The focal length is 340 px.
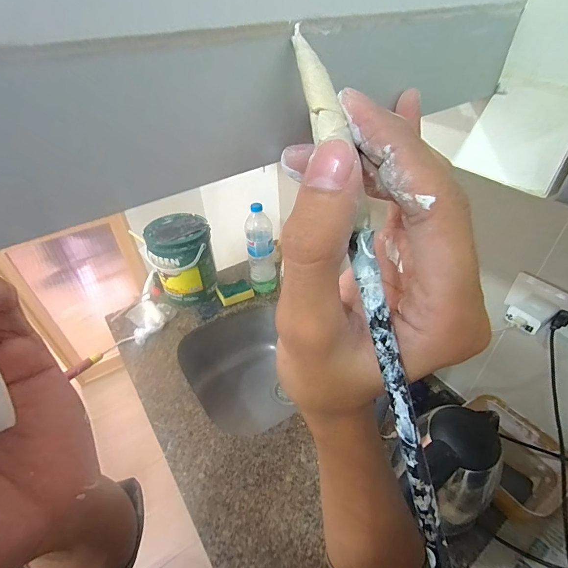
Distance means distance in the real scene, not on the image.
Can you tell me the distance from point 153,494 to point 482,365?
1437mm

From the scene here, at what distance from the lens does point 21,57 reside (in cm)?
7.5

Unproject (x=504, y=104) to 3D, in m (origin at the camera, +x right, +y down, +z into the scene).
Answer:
(0.122, -0.097, 0.192)

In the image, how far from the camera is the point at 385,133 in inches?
3.88

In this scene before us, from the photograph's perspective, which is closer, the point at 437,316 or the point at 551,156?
the point at 437,316

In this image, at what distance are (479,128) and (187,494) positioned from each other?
700 millimetres

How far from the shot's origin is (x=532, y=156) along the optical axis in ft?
0.620

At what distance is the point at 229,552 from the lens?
53.4 centimetres

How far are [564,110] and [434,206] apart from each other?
0.448ft

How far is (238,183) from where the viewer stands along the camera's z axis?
3.004 feet

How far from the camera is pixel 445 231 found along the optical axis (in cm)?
9.8

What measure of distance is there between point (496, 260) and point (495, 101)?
59.7 centimetres

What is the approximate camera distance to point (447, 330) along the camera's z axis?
0.106 metres

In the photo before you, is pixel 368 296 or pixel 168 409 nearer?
pixel 368 296

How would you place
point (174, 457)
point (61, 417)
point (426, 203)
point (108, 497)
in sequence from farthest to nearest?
point (174, 457)
point (108, 497)
point (61, 417)
point (426, 203)

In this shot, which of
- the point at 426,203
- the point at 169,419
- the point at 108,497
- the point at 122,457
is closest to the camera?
the point at 426,203

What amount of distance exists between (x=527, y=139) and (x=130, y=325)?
99.3 cm

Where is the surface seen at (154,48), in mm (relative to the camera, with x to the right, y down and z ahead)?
(-31, -56, 89)

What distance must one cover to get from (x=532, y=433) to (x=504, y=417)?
0.174ft

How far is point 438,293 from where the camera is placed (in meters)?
0.105

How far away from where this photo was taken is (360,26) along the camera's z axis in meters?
0.122

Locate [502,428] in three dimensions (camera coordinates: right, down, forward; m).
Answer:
(0.455, 0.302, 0.661)

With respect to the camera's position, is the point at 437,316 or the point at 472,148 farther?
the point at 472,148
